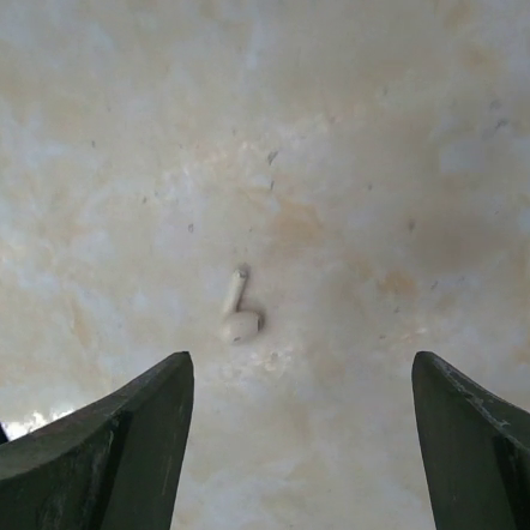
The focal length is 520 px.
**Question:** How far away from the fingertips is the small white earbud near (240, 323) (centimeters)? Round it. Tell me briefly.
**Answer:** Measured from the fingertips, the small white earbud near (240, 323) is 8 centimeters away.

